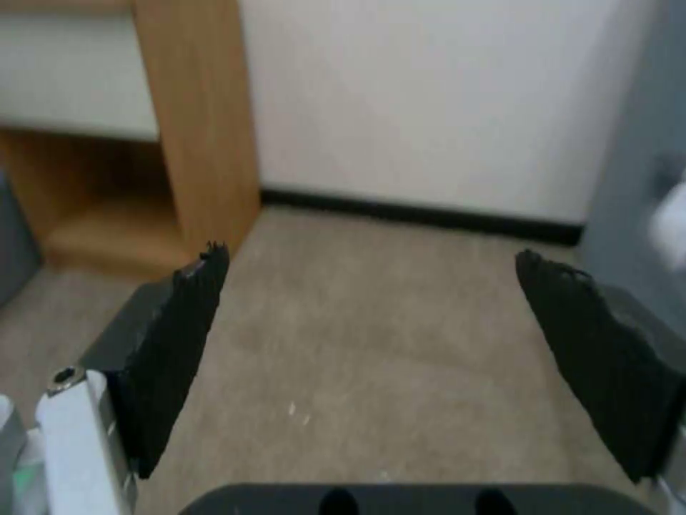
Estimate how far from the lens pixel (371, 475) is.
approximately 20.0 in
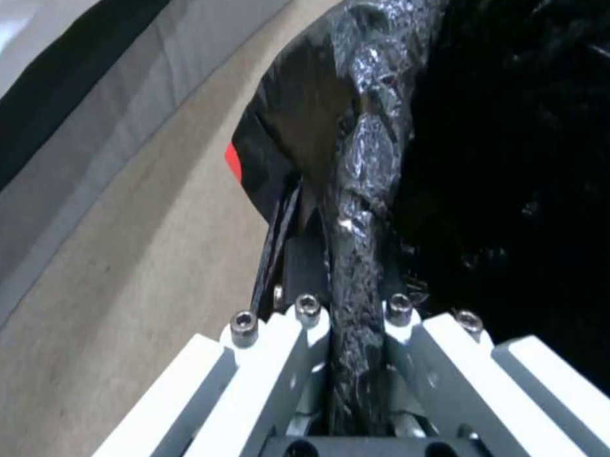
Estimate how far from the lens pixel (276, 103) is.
approximately 5.7 in
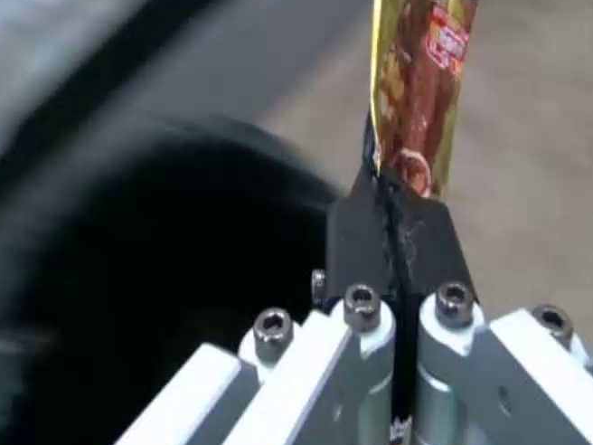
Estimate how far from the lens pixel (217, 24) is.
approximately 30.6 in
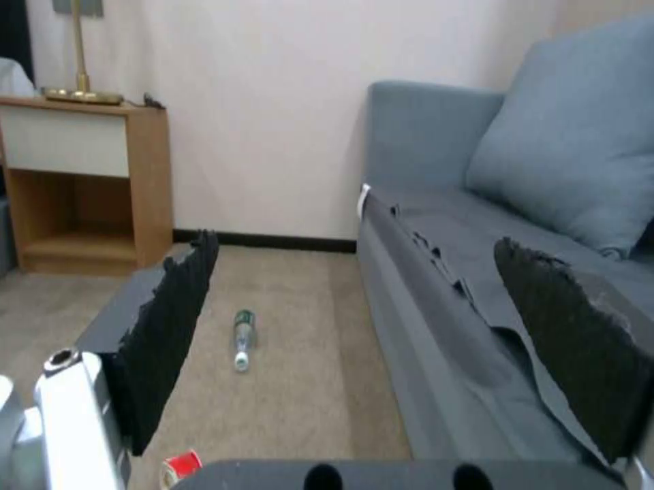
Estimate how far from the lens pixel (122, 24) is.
approximately 51.0 in
